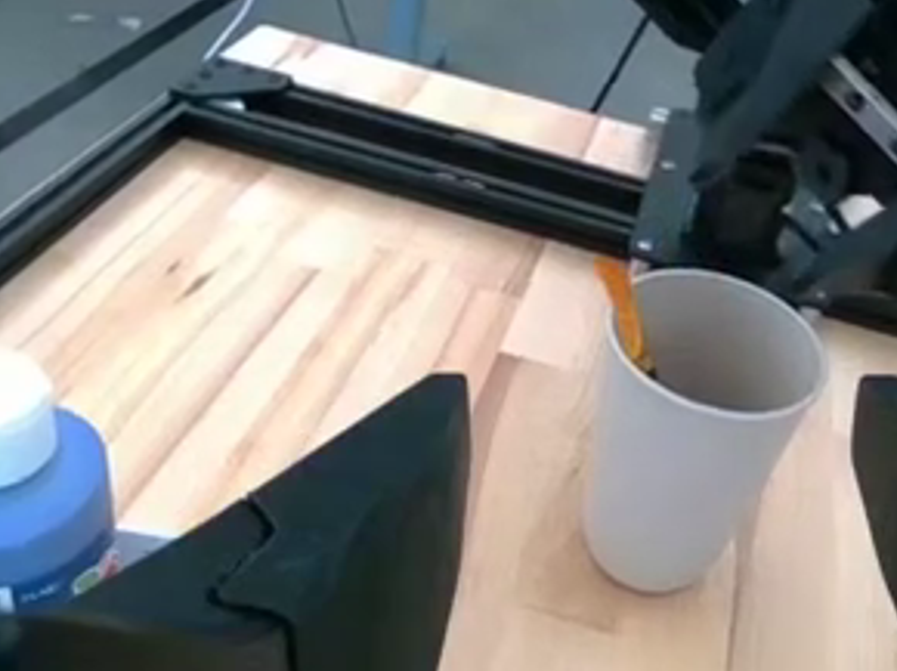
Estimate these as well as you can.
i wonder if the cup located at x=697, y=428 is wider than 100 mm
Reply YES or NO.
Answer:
NO
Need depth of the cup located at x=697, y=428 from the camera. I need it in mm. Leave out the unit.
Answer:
341
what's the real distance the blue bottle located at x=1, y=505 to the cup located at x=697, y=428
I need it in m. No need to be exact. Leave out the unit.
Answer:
0.21
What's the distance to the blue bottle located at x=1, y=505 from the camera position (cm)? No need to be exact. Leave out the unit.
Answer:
24
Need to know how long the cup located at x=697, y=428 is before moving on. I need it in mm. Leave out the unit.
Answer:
133
